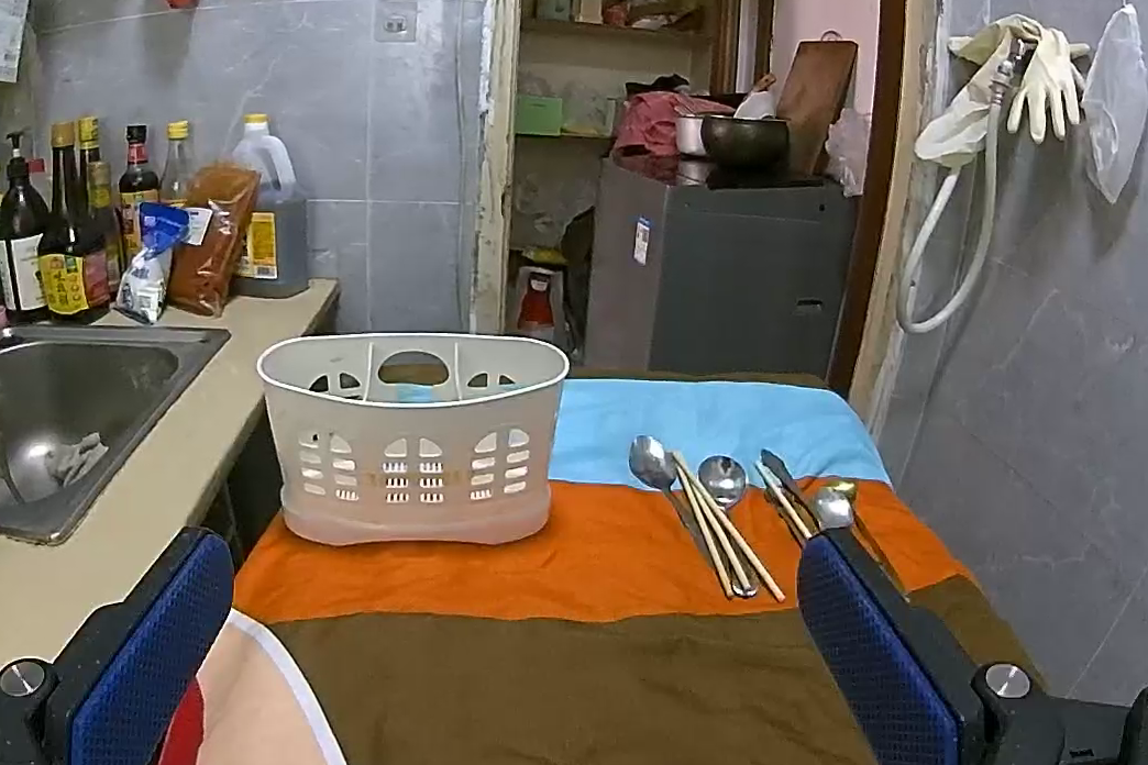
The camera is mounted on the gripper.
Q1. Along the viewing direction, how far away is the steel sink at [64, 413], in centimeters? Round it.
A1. Roughly 75 cm.

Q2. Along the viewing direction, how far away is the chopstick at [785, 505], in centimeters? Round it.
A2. Roughly 50 cm.

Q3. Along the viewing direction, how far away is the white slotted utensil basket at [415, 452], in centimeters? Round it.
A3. Roughly 40 cm.

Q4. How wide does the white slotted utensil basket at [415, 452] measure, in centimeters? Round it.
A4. Roughly 18 cm.

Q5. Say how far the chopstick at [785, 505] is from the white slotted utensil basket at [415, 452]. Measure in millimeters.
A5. Roughly 305 mm.

